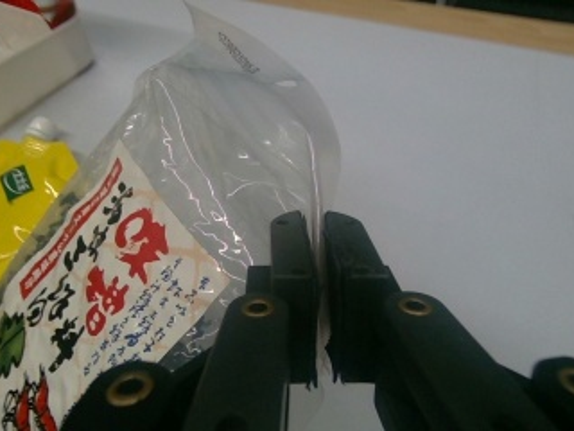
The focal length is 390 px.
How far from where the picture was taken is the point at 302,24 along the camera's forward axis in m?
0.419

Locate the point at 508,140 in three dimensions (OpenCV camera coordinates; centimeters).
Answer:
(16.7, -5.6, 29.5)

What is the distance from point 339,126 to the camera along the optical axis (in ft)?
1.044

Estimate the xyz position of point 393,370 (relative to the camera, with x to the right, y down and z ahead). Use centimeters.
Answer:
(1.8, 2.6, 6.5)

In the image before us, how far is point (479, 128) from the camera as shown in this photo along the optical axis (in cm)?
30.5

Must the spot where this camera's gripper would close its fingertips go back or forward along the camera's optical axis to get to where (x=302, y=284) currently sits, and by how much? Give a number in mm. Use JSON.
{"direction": "back", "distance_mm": 35}

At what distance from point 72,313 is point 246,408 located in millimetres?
108

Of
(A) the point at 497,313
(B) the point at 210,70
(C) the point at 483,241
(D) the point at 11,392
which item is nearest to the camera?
(D) the point at 11,392

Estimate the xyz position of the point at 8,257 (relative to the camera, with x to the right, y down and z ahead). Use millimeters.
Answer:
(-182, 28, 250)

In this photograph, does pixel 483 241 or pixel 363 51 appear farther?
pixel 363 51

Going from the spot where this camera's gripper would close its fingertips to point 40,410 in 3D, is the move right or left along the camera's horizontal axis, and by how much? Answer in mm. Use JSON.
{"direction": "left", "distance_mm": 83}

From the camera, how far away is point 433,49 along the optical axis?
14.66 inches

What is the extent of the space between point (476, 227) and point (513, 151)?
7.9cm

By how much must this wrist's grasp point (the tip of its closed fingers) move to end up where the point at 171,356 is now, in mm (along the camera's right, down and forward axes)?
(-36, 29, -14)

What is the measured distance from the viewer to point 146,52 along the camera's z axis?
41.0cm

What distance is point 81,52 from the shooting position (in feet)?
1.254

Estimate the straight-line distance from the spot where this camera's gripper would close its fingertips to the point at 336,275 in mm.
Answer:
32

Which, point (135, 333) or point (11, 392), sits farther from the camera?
point (11, 392)

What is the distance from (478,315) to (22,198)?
0.309 metres

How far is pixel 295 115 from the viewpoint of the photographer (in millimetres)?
163

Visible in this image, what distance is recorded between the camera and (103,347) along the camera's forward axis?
114 millimetres

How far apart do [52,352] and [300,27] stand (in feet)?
1.273

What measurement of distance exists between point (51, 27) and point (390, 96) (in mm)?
313

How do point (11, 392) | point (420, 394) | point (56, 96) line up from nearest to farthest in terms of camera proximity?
1. point (420, 394)
2. point (11, 392)
3. point (56, 96)

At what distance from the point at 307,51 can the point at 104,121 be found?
0.670 ft

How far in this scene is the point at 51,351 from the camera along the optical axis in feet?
0.421

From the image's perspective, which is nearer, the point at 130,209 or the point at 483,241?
the point at 130,209
